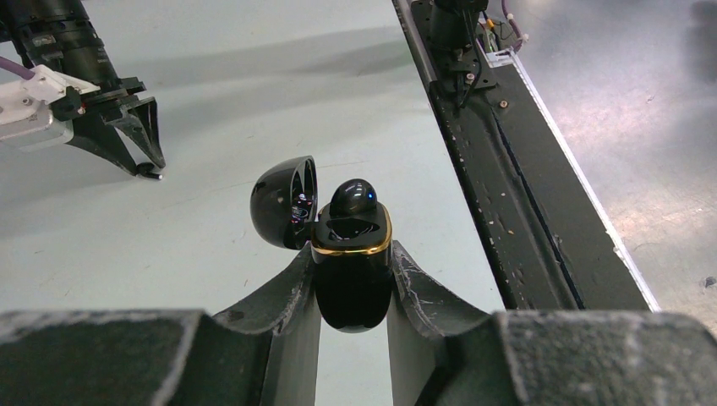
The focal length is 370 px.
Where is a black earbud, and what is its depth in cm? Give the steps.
Position in the image: (354, 199)
Opposite edges: (332, 197), (376, 197)
Apparent size = 376 − 332 = 44 px
Real size ≈ 1.4 cm
Distance = focal length × real size ÷ apparent size = 370 × 1.4 ÷ 44 = 11.8 cm
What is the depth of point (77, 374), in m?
0.031
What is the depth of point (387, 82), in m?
0.492
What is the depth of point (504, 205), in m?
0.390
